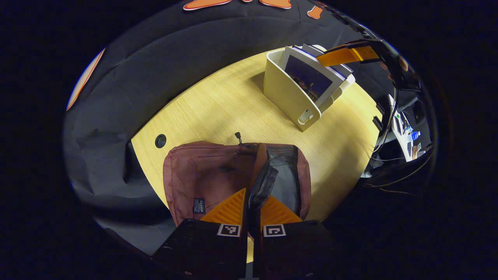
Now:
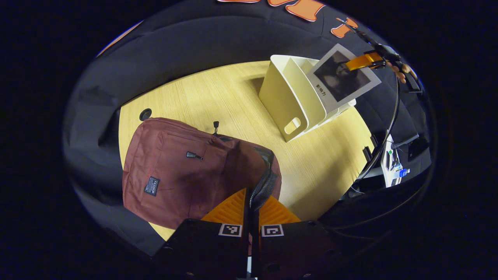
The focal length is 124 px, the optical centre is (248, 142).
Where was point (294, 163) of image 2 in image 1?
[314, 149]
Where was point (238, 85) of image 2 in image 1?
[239, 87]
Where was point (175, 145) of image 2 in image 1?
[208, 165]
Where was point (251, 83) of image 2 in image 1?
[251, 81]
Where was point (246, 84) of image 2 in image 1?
[247, 85]
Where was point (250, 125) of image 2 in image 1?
[266, 124]
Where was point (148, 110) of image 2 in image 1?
[161, 136]
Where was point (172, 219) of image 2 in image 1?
hidden
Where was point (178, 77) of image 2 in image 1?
[177, 94]
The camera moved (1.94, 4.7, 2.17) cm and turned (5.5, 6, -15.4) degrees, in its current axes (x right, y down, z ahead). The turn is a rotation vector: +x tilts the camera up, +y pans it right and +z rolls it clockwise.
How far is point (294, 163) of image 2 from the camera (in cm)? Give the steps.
Same point in image 1: (314, 149)
Lens distortion: too large to triangulate
Estimated depth ≈ 38.5 cm
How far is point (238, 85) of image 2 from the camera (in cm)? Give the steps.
Same point in image 1: (239, 87)
Lens distortion: too large to triangulate
Estimated depth ≈ 44.6 cm
